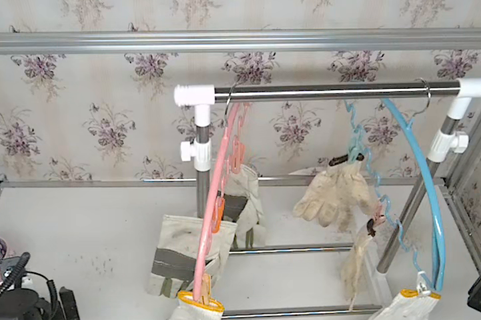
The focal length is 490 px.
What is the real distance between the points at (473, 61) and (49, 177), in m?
1.025
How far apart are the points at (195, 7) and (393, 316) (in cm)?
68.5
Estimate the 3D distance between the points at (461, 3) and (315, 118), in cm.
36.9
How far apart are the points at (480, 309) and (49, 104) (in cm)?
94.7
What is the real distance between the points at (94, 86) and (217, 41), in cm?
29.9
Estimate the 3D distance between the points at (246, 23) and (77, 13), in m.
0.334
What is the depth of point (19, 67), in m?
1.032
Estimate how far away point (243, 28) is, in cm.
98.6
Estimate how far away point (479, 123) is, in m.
1.134
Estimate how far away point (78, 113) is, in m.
1.124
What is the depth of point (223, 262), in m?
0.899
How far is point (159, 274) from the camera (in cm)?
92.1
